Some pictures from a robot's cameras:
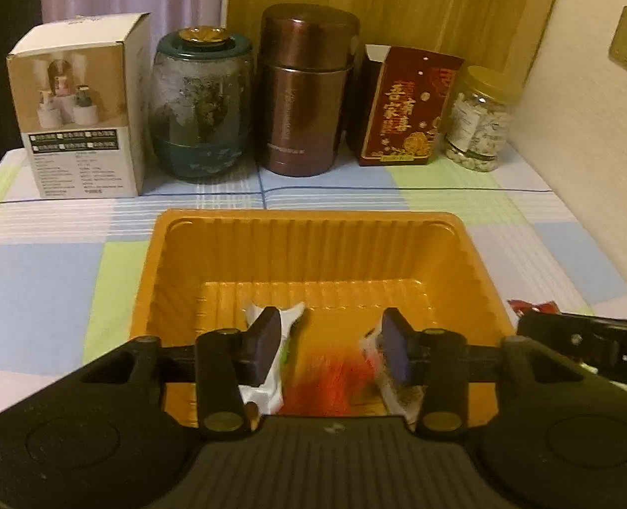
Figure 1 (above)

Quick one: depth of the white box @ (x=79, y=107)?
roughly 0.293 m
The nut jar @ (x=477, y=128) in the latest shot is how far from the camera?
roughly 0.474 m
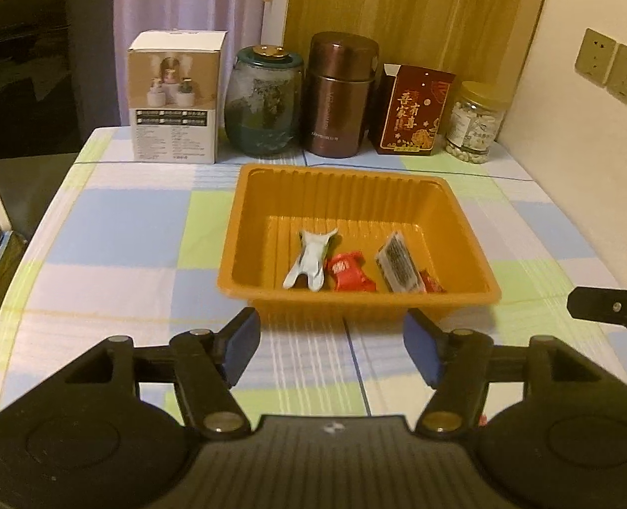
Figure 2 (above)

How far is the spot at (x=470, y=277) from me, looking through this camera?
roughly 0.381 m
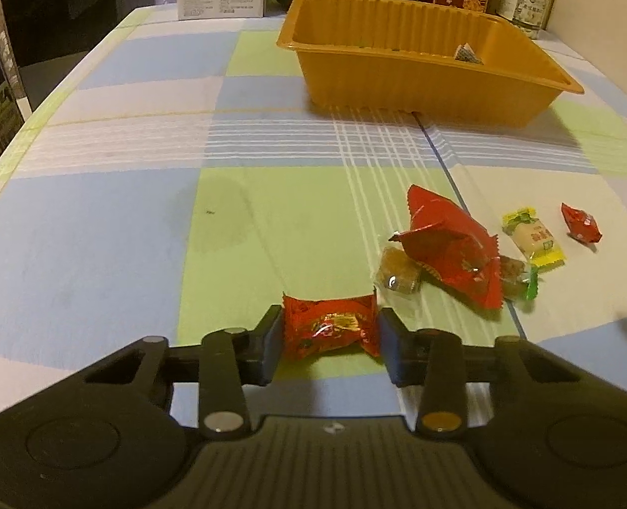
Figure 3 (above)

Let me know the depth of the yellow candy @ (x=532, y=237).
roughly 0.206 m
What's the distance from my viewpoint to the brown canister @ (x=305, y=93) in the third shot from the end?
roughly 0.382 m
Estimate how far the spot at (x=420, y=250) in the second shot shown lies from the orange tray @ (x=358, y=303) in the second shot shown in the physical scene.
roughly 0.188 m
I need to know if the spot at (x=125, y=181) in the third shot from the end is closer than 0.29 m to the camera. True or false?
false
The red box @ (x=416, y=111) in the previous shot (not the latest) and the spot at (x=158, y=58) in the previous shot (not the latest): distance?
roughly 0.420 m
